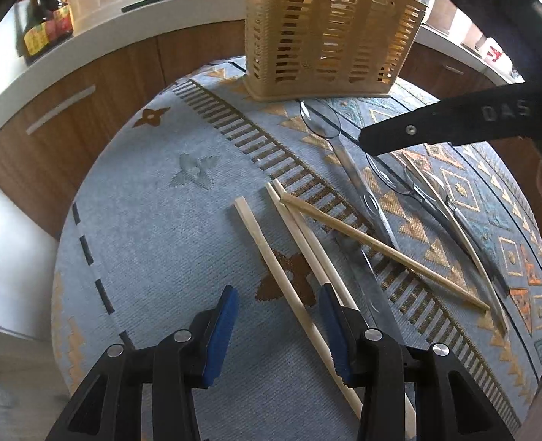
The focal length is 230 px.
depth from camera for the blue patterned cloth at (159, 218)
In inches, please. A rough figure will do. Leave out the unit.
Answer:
6
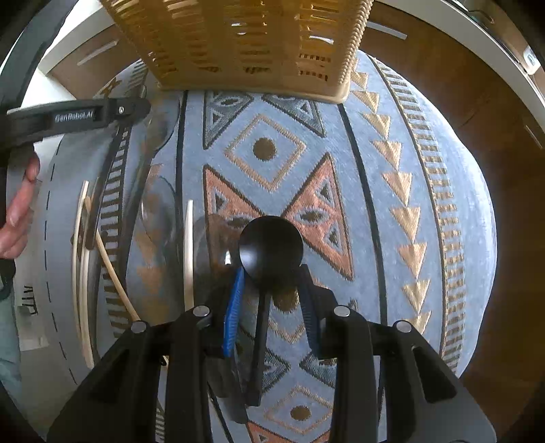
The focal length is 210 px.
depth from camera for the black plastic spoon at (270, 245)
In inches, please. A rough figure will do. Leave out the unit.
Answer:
5
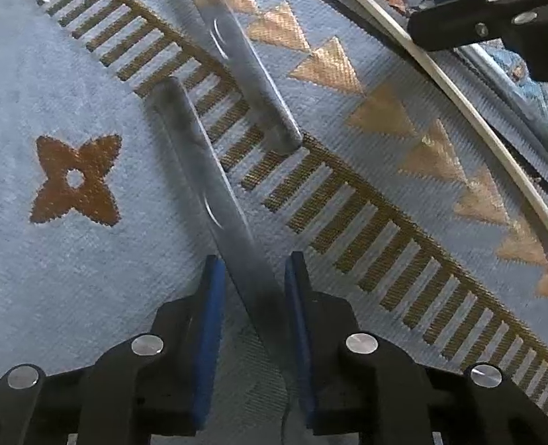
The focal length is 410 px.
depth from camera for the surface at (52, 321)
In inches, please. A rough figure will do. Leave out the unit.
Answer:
5
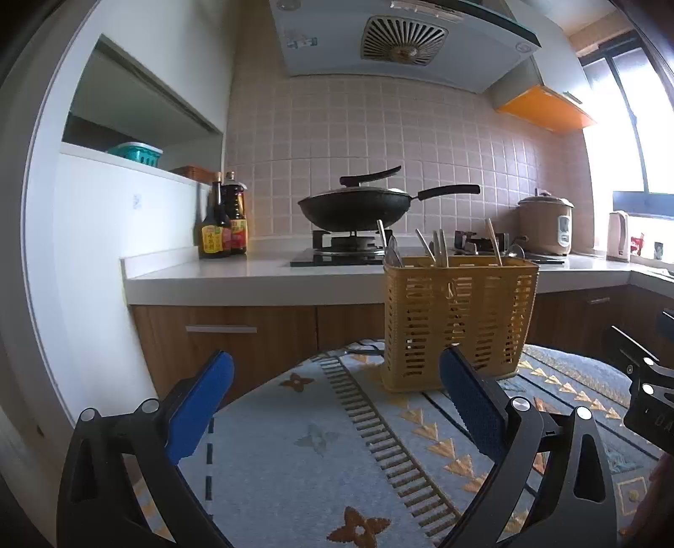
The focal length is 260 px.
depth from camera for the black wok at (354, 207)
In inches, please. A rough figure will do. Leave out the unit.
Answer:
23
